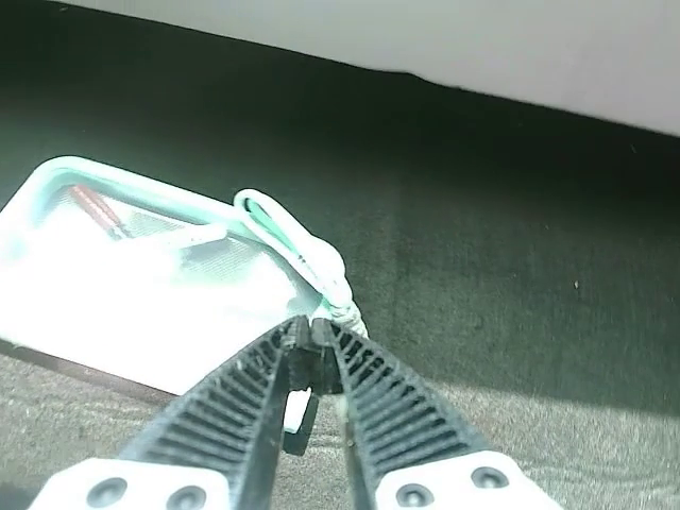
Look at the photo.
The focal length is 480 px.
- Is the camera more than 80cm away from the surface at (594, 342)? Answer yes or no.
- No.
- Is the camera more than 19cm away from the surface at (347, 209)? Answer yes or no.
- Yes.
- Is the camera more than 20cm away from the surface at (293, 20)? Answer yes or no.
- Yes.
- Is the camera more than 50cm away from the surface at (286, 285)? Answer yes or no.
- No.
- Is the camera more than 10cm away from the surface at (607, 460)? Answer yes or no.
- Yes.
